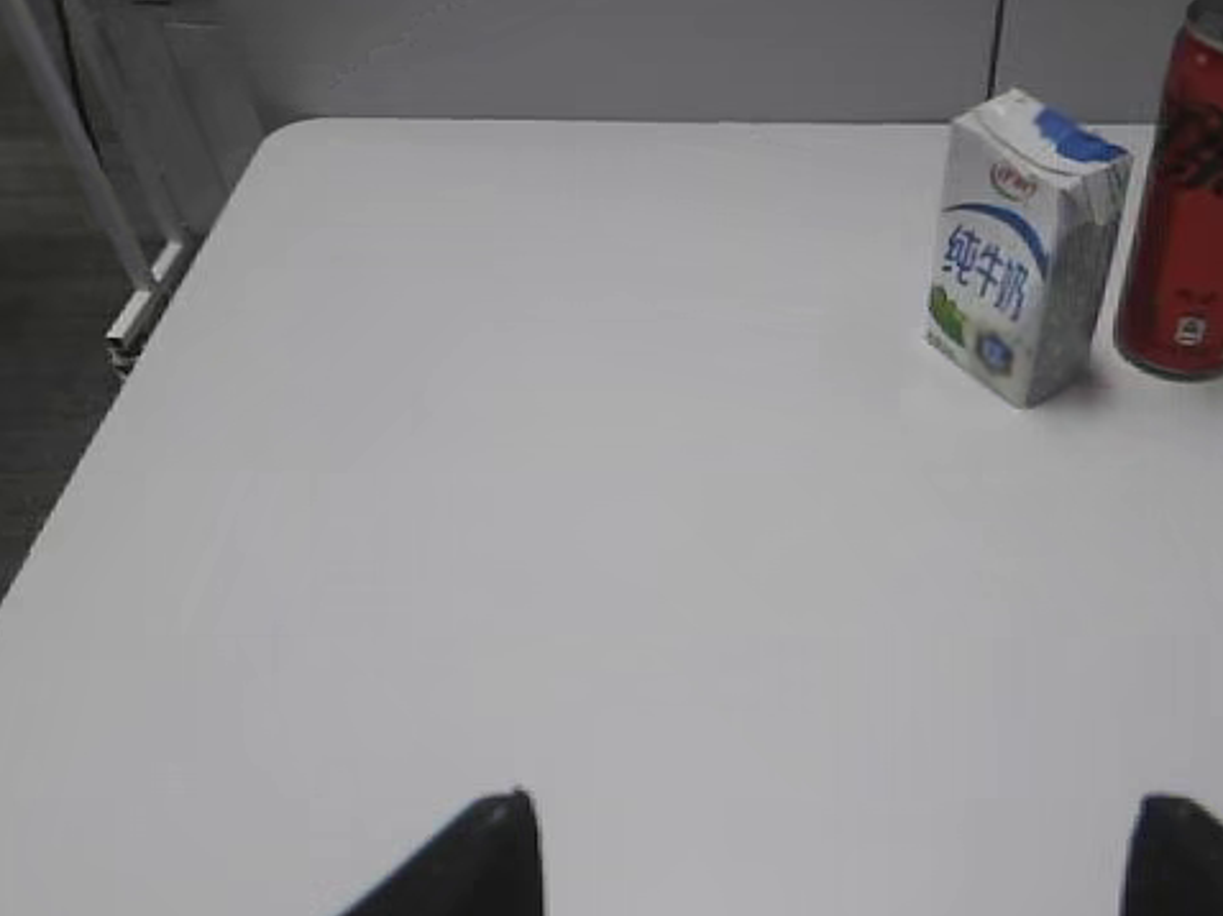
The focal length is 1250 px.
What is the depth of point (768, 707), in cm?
40.7
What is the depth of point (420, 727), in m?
0.40
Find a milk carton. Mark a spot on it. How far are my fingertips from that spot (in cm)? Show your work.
Where the fingertips would meet: at (825, 883), depth ≈ 12.0 cm
Milk carton: at (1032, 182), depth ≈ 44.3 cm
Forward = object depth - fingertip depth = 44.3 - 12.0 = 32.3 cm
Right of the fingertips ≈ 7.9 cm
Down from the fingertips ≈ -16.1 cm
Straight-line distance = sqrt(forward^2 + right^2 + down^2) = sqrt(32.3^2 + 7.9^2 + (-16.1)^2) = 36.9 cm
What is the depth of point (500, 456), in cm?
48.9
